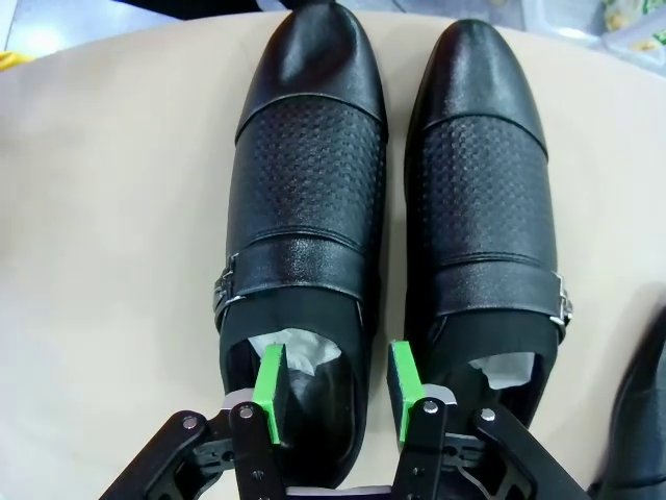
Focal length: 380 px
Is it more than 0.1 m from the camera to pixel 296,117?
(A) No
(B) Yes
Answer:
(B) Yes
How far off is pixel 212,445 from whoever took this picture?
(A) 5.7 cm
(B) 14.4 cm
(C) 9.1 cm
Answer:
(C) 9.1 cm
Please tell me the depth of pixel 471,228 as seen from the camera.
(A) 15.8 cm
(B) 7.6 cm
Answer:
(A) 15.8 cm
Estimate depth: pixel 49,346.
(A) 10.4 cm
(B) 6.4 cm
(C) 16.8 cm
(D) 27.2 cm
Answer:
(D) 27.2 cm
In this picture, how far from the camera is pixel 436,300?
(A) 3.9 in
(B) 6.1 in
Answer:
(B) 6.1 in
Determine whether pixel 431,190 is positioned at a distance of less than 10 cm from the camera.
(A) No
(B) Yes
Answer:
(A) No
